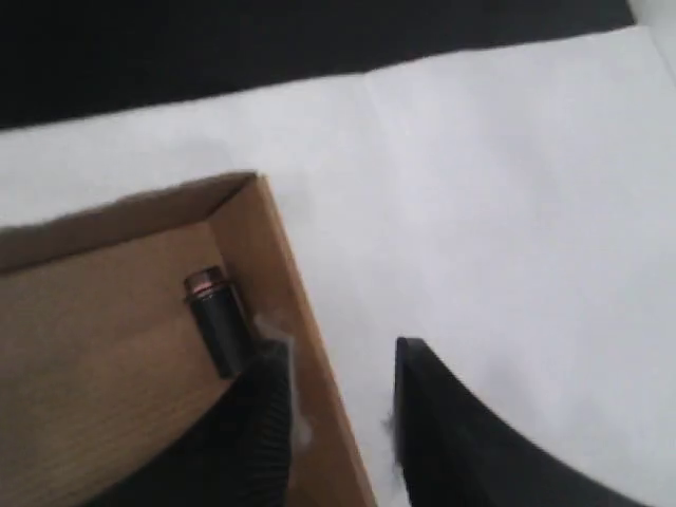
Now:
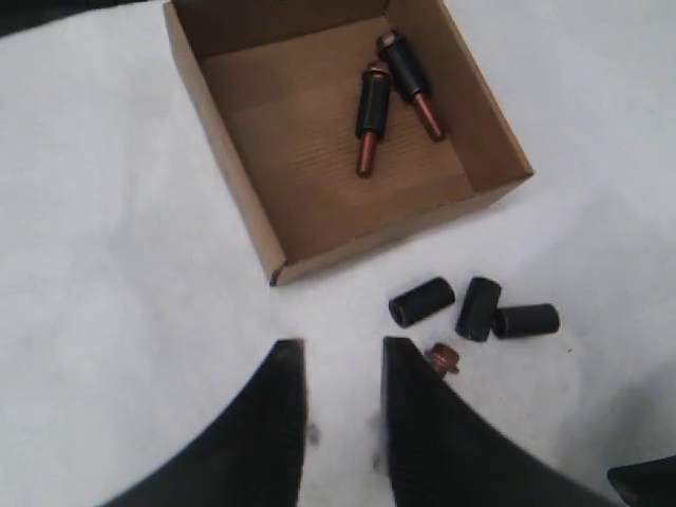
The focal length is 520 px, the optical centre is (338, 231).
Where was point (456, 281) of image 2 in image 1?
out of view
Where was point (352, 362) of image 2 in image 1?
out of view
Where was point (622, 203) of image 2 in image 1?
out of view
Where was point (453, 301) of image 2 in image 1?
out of view
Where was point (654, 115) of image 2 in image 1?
[540, 370]
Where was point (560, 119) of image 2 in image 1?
hidden
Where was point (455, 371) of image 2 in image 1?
out of view
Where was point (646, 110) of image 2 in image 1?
[533, 363]
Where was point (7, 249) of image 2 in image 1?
out of view
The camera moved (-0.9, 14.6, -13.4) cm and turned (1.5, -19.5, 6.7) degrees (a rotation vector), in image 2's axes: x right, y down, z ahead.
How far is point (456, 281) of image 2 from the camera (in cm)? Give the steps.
Match in image 1: out of view, so can't triangulate
Estimated depth ~ 30.5 cm
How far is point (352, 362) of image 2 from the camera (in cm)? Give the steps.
Match in image 1: out of view, so can't triangulate
Estimated depth ~ 27.9 cm
